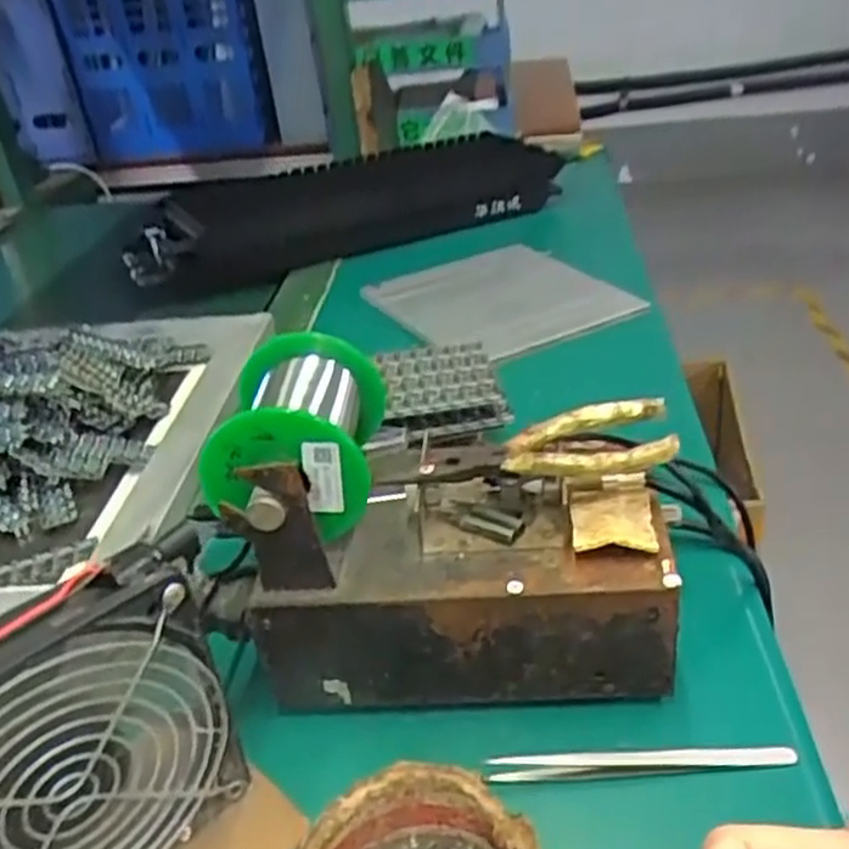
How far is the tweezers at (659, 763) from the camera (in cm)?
35.7
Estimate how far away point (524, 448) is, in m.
0.385
